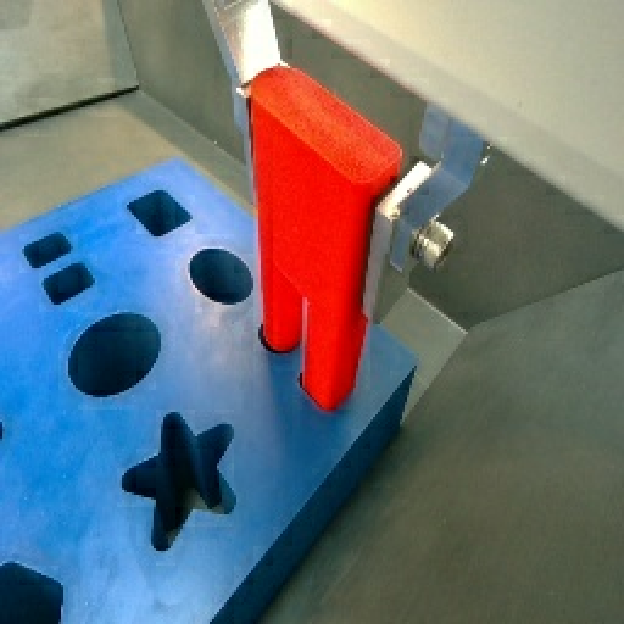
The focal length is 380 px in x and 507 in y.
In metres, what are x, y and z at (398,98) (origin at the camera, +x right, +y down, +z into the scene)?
(0.071, -0.121, 0.286)

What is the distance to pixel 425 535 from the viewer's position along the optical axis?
5.93 inches

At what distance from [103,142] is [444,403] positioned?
16.17 inches

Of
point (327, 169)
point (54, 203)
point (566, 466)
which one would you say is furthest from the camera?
point (54, 203)

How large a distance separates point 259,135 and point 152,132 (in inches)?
14.99

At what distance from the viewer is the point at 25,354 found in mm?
186

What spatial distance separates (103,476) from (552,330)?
0.764 ft

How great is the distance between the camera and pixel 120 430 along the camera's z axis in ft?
0.546

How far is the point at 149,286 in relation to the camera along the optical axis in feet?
0.723

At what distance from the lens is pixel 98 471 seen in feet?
0.509

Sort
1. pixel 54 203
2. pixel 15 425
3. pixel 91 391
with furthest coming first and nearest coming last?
pixel 54 203 > pixel 91 391 > pixel 15 425

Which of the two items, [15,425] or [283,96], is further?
[15,425]

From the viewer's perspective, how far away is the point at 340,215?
106 millimetres

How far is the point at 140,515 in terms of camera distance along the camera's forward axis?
5.76 inches

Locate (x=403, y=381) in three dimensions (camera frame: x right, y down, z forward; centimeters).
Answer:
(5.0, 2.7, 19.4)

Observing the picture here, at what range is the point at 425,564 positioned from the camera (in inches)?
5.48

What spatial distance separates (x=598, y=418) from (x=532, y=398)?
0.108 ft

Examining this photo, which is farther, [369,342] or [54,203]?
[54,203]

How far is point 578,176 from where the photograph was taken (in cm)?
6.5

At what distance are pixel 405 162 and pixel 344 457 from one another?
195 mm

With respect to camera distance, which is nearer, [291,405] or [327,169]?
[327,169]

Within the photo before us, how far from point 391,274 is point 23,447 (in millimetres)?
160

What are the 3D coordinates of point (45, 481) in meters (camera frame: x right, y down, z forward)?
(-0.104, 0.051, 0.151)
